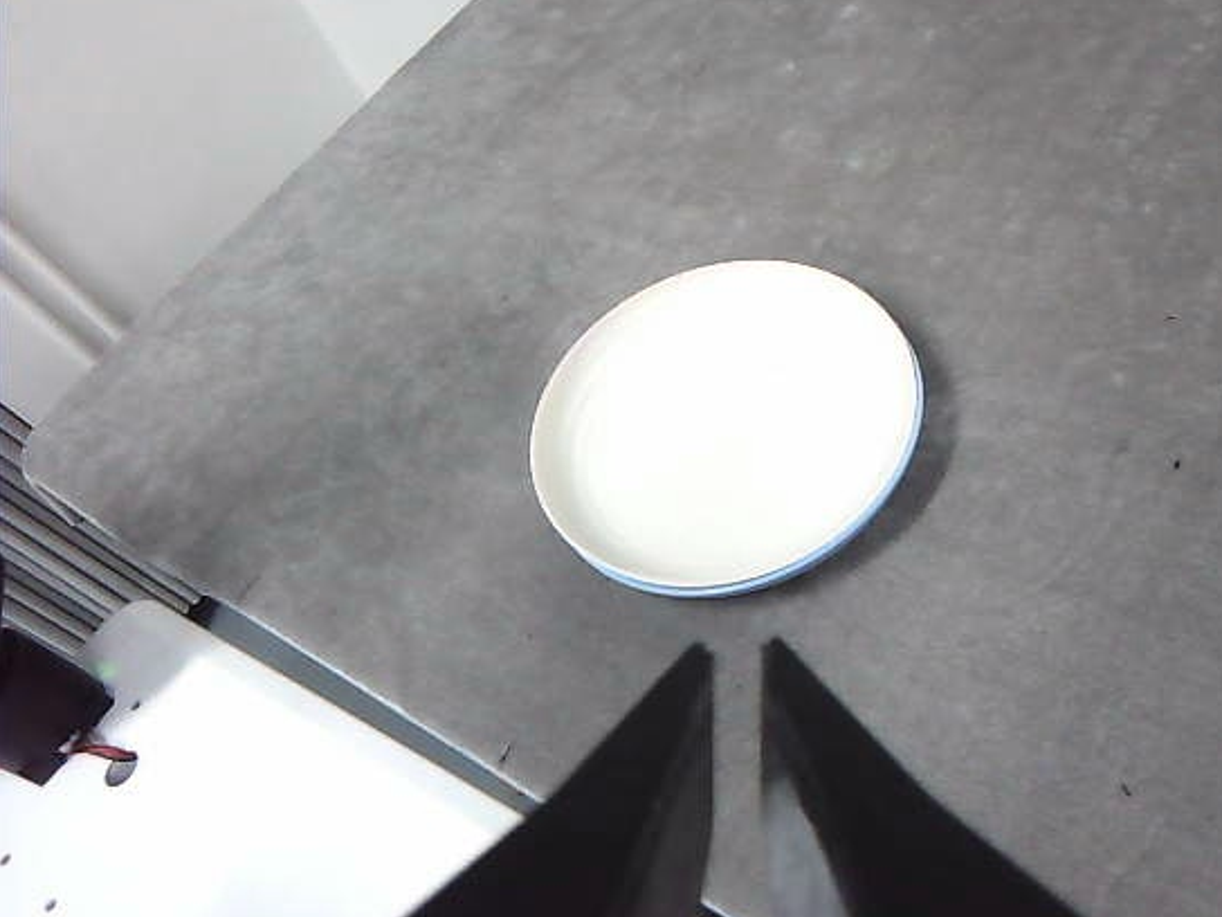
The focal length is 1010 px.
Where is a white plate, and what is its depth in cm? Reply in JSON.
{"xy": [726, 425], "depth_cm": 53.5}
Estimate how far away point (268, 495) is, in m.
0.63
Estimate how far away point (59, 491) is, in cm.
70.1
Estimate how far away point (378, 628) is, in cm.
53.9
